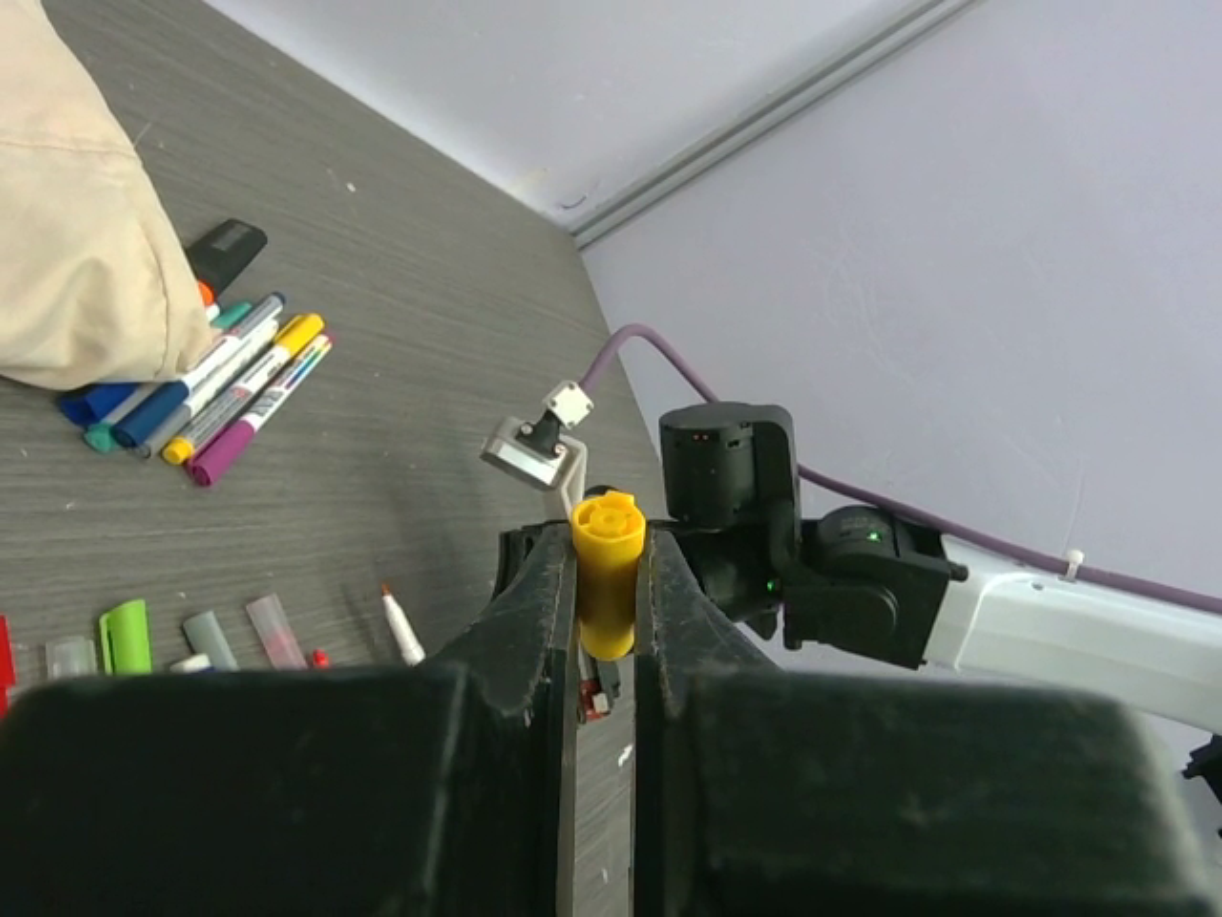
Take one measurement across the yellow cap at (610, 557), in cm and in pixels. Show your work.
Real span ~ 2.9 cm
Opposite edges: (605, 492), (619, 657)
Span in pixels = sqrt((619 - 605)**2 + (657 - 492)**2) = 166 px
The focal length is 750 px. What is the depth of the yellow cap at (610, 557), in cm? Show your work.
Distance = focal length * real span / span in pixels = 750 * 2.9 / 166 = 13.1 cm
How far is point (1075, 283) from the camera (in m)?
0.719
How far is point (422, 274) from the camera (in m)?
0.578
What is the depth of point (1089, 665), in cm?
34.4
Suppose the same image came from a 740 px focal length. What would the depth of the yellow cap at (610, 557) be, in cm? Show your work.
Distance = focal length * real span / span in pixels = 740 * 2.9 / 166 = 12.9 cm
